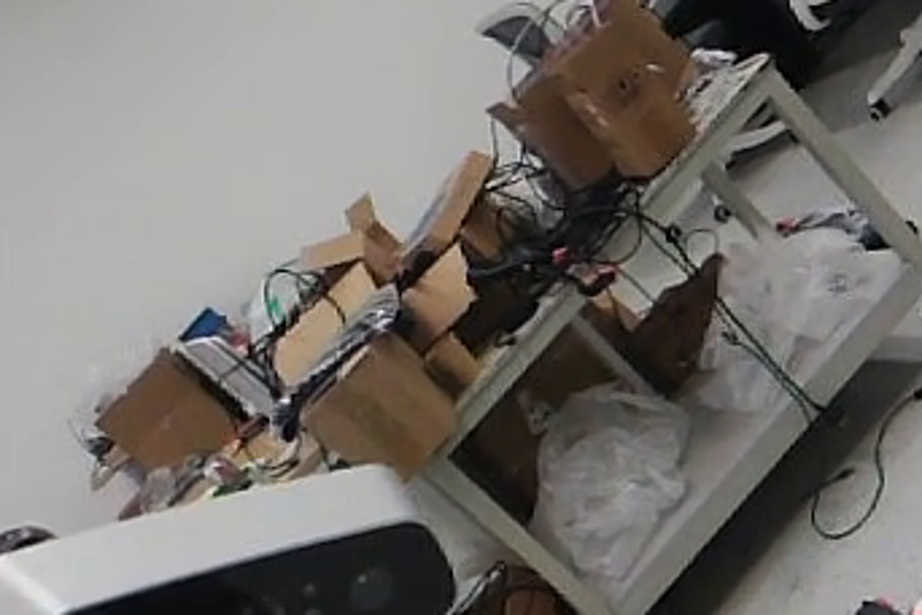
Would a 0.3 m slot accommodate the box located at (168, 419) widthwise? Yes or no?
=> Yes.
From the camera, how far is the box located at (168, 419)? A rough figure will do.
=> 126 in.
